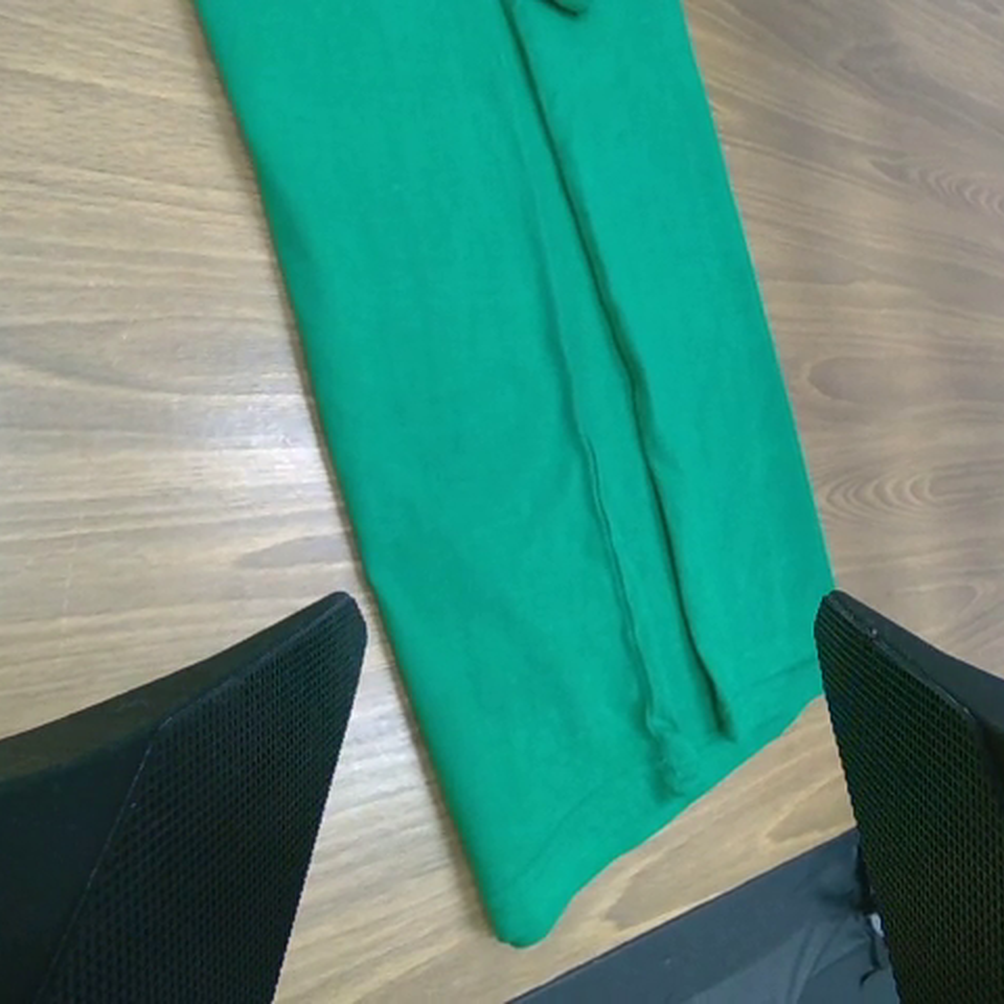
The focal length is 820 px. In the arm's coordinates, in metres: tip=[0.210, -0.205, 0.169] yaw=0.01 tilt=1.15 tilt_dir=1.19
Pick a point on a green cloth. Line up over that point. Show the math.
Green cloth: at (498, 203)
Going straight down, the gripper lands at: (290, 606)
Offset right in the picture ≈ 0.073 m
Offset up in the picture ≈ 0.159 m
Picture right, in the arm's axes = (cos(yaw), sin(yaw)) = (cos(0.01), sin(0.01)) = (1.000, 0.010)
Picture up, in the arm's axes = (-sin(yaw), cos(yaw)) = (-0.010, 1.000)
Move = offset right × picture right + offset up × picture up = 0.073 × (1.000, 0.010) + 0.159 × (-0.010, 1.000) = (0.071, 0.160) m
New position = tip + move = (0.210, -0.205) + (0.071, 0.160) = (0.281, -0.045) m
Distance to move = √(0.071² + 0.160²) = 0.175 m
Lined up to begin with (within 0.02 m)? 0.175 ≥ 0.02, so no
